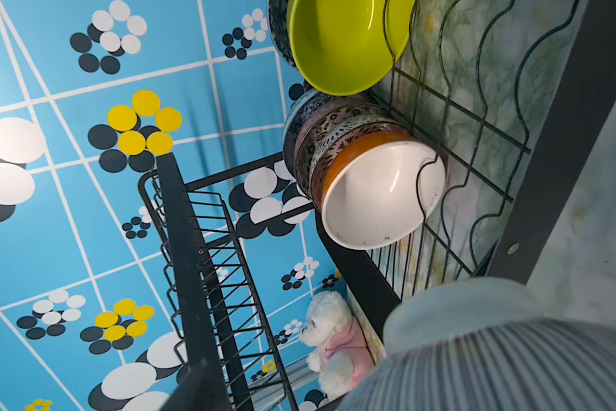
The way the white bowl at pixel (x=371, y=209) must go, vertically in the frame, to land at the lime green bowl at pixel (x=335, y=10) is up.
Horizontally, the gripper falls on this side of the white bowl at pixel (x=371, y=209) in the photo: left
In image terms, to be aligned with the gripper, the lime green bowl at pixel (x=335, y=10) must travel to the left.
